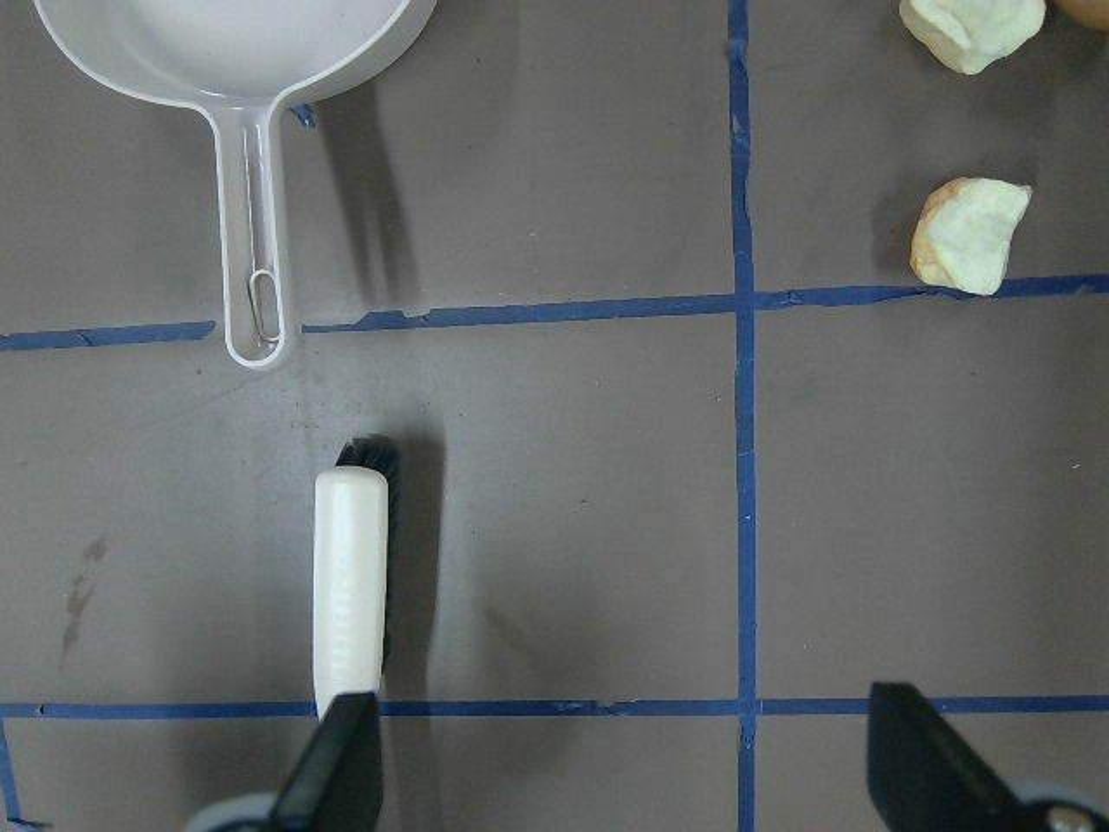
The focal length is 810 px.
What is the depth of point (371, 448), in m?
0.470
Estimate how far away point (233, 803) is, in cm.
51.9
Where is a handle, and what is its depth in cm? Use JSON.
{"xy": [260, 330], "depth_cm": 38.5}
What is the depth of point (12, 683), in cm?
51.9
